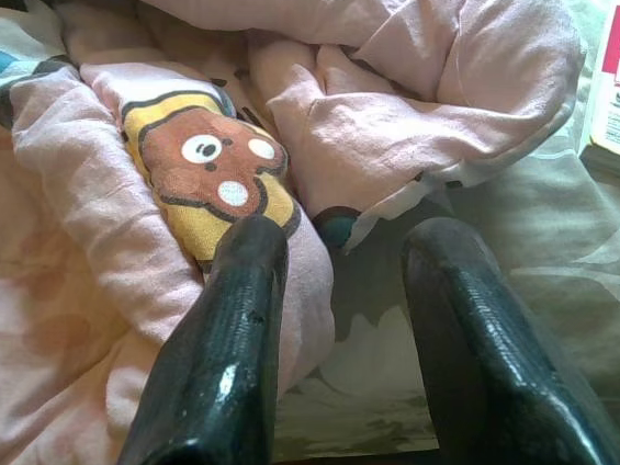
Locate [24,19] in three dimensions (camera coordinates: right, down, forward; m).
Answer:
(-0.127, -0.095, 0.192)

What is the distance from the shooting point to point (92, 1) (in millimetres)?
230

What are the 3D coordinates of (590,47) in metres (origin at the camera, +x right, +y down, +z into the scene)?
(0.167, -0.110, 0.255)

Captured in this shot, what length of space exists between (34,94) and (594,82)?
0.272 metres

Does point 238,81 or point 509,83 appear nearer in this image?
point 509,83

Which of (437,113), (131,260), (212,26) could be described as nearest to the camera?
(131,260)

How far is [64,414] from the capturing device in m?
0.149

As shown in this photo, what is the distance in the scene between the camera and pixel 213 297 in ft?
0.220

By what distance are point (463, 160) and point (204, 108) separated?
0.090 meters

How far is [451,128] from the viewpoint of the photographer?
148 mm

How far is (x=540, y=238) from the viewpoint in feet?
0.660

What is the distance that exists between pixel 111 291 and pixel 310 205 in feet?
0.226

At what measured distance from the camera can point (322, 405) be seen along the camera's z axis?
210mm

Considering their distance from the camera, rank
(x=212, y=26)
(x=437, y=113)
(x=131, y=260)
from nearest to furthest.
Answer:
(x=131, y=260), (x=437, y=113), (x=212, y=26)

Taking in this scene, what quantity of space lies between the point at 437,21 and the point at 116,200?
12.7cm

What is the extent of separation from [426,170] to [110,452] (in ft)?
0.438

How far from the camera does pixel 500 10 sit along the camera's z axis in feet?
0.497

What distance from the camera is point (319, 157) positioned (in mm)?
151

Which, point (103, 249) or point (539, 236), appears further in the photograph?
point (539, 236)

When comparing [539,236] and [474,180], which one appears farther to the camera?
[539,236]

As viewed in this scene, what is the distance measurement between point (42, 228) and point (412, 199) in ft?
0.518

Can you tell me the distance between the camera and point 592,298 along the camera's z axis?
195 millimetres

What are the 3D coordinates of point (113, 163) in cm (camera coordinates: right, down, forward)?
(-6.2, -2.1, 13.7)
